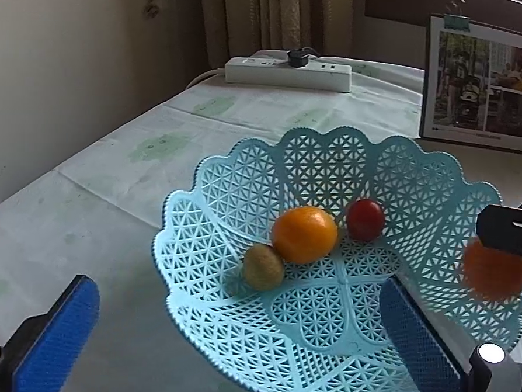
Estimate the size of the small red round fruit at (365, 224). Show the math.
True size ≈ 3.0 cm
Opposite edges: (365, 198), (365, 242)
Size in pixels = 242 - 198 = 44 px
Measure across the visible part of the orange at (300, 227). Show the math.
True size ≈ 3.6 cm
Opposite edges: (292, 208), (314, 260)
Size in pixels = √((314 - 292)² + (260 - 208)²) = 56 px
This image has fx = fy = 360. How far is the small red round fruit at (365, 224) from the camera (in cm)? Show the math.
Depth = focal length · true size / size in pixels = 360 · 3.0 / 44 = 24.5 cm
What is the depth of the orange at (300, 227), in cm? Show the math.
Depth = focal length · true size / size in pixels = 360 · 3.6 / 56 = 23.1 cm
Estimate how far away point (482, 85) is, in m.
0.332
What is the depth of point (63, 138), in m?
0.657
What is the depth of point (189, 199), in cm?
22.3
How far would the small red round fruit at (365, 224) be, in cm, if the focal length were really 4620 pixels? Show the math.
Depth = focal length · true size / size in pixels = 4620 · 3.0 / 44 = 315.0 cm
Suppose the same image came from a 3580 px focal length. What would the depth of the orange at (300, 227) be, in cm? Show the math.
Depth = focal length · true size / size in pixels = 3580 · 3.6 / 56 = 230.1 cm
